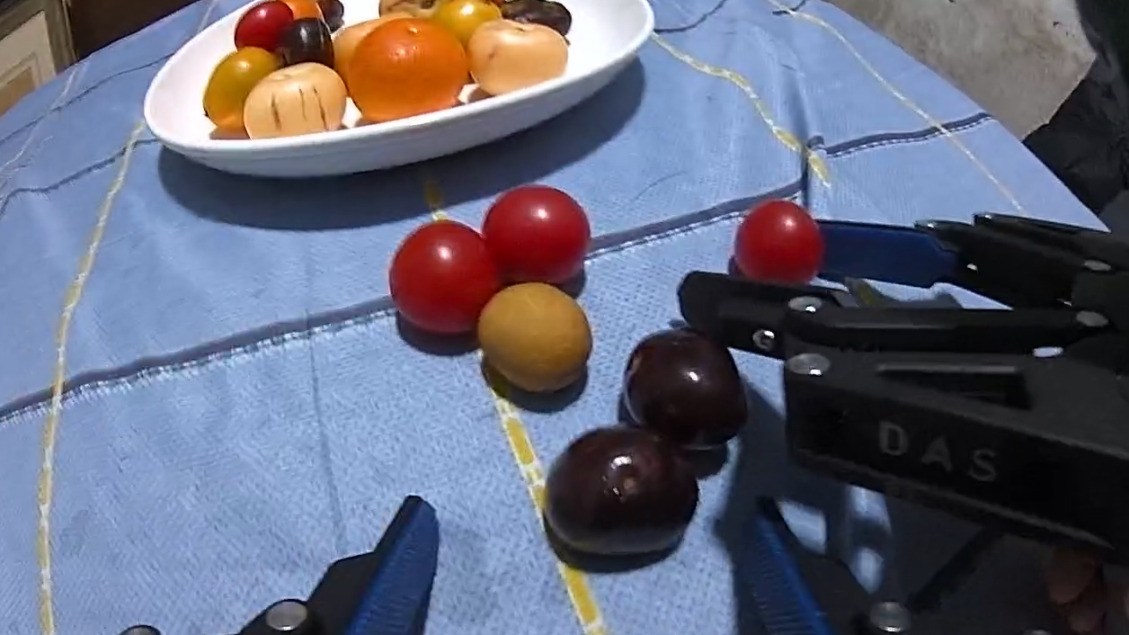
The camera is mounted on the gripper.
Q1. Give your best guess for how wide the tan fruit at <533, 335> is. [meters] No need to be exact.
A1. The physical width of the tan fruit at <533, 335> comes out to 0.03 m.

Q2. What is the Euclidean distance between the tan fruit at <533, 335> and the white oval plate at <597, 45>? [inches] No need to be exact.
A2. The 3D distance between the tan fruit at <533, 335> and the white oval plate at <597, 45> comes to 8 in.

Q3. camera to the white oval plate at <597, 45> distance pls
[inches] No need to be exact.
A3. The camera is separated from the white oval plate at <597, 45> by 10 in.

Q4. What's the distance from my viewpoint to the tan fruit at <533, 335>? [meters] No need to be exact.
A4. Seen from the camera, the tan fruit at <533, 335> lies at a depth of 0.13 m.

